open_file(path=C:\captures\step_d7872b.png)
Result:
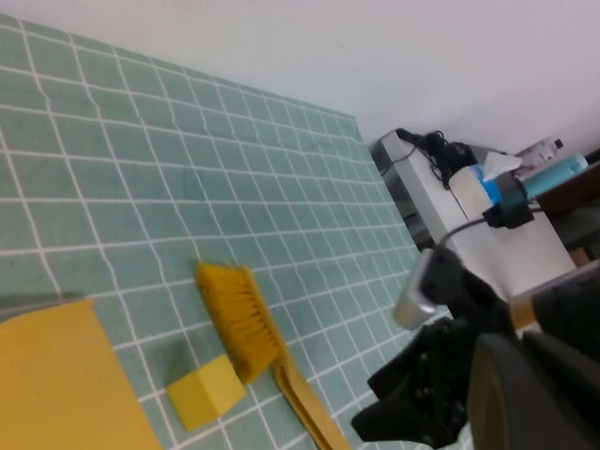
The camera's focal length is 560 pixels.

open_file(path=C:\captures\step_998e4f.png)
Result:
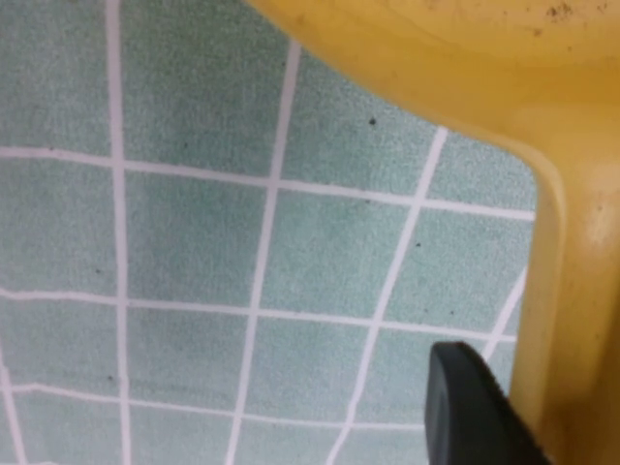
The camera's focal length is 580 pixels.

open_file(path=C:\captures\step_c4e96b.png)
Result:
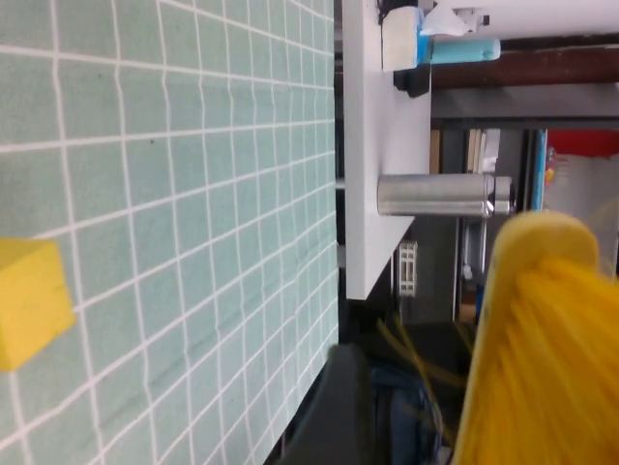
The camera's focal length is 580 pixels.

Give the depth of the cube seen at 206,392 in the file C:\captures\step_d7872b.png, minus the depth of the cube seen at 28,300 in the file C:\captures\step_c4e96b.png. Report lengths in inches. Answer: 7.1in
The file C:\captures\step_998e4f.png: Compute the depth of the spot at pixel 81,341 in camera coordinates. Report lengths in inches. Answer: 7.6in
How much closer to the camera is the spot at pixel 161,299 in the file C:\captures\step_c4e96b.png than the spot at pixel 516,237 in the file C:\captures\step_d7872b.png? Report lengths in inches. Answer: 43.6in
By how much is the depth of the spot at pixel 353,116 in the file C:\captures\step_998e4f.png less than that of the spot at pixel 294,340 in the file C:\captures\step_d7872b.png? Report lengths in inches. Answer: 15.8in
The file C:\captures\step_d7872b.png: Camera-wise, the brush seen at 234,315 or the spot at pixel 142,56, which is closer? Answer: the brush seen at 234,315
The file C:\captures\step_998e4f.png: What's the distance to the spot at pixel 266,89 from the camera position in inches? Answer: 5.5in
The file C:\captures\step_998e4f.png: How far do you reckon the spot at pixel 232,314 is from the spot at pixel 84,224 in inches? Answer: 2.1in
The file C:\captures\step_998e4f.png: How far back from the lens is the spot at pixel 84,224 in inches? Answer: 6.5in
